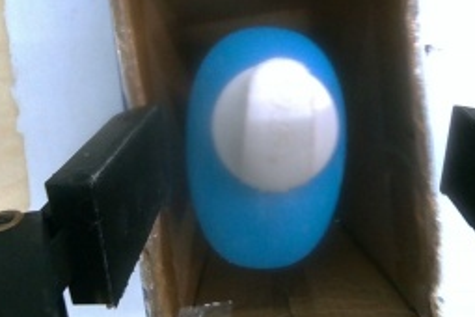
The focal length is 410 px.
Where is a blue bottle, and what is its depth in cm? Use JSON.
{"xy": [267, 163], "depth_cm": 10.1}
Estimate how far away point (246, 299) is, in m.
0.178
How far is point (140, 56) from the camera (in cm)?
14.0
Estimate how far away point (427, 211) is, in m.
0.135
